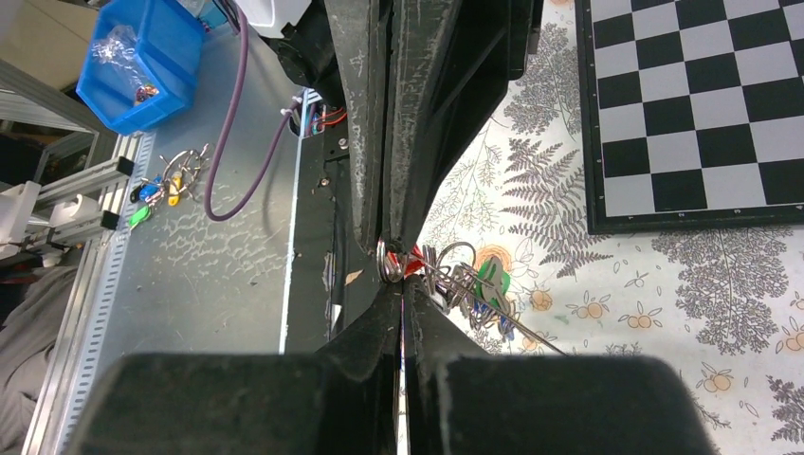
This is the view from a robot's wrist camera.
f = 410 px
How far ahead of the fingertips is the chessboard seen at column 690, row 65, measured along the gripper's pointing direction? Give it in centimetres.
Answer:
26.0 centimetres forward.
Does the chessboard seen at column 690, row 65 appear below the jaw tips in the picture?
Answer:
No.
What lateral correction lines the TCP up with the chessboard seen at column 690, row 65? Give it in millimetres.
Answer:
Around 251 millimetres right.
